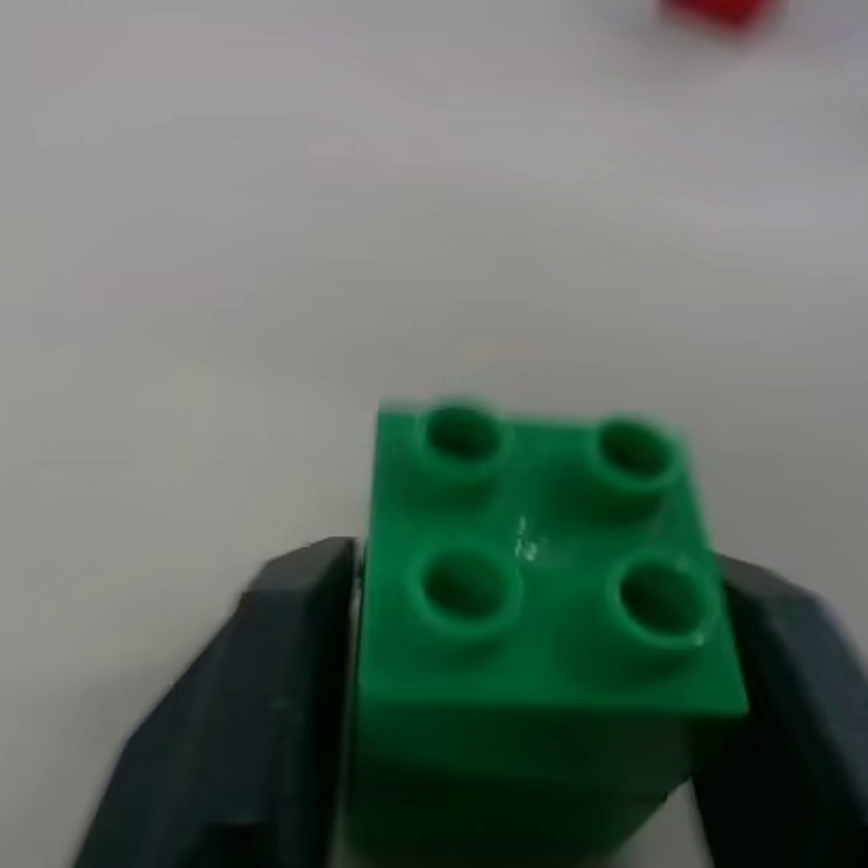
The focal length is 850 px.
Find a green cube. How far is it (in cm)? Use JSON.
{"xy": [548, 653], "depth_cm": 7.1}
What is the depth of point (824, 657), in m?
0.072
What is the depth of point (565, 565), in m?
0.076
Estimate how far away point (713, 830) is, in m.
0.078
